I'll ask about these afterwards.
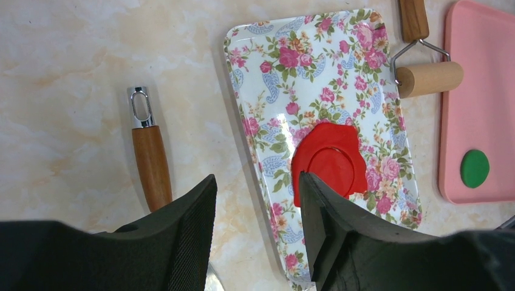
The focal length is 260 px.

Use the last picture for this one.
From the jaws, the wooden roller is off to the right as seen in the photo.
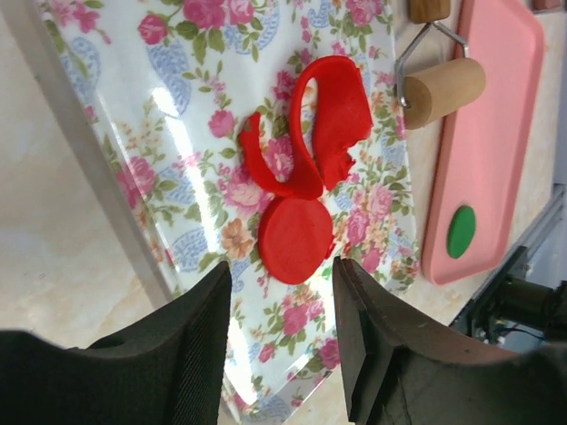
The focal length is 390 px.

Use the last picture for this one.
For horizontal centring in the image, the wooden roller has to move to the left.
